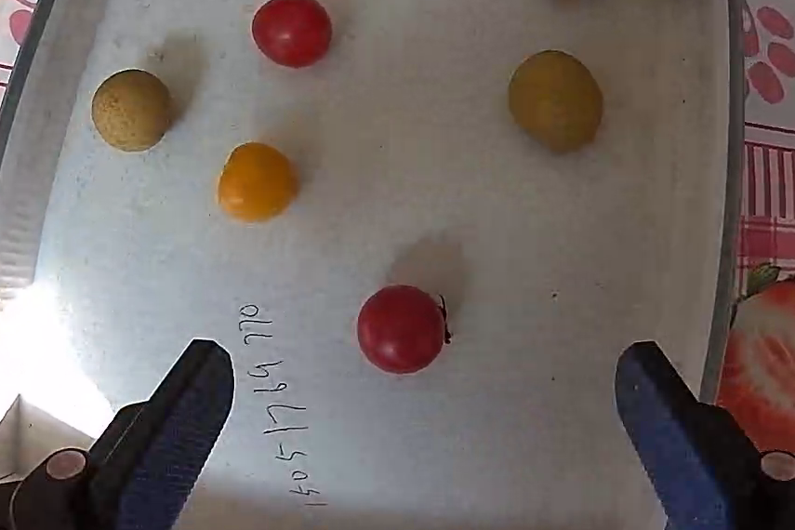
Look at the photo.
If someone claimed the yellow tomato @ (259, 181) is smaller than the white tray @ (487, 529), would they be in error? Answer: no
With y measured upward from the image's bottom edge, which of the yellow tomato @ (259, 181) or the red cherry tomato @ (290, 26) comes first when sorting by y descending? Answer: the red cherry tomato
